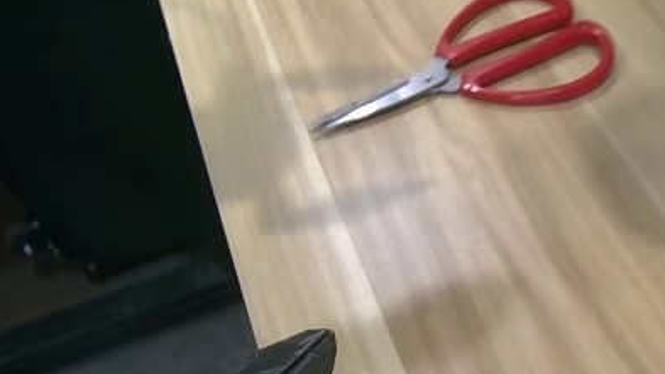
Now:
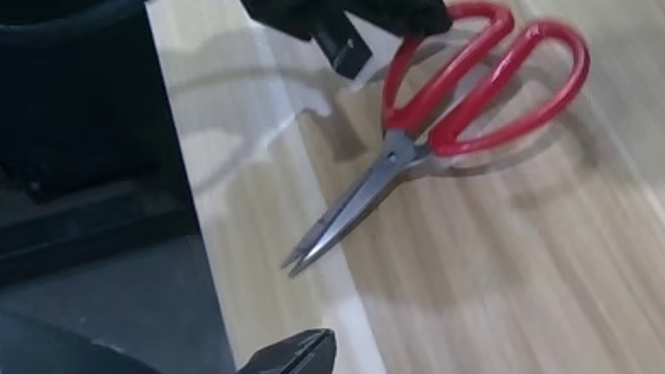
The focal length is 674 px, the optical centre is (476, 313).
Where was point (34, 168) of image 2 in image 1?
[90, 250]
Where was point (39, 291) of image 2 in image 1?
[99, 368]
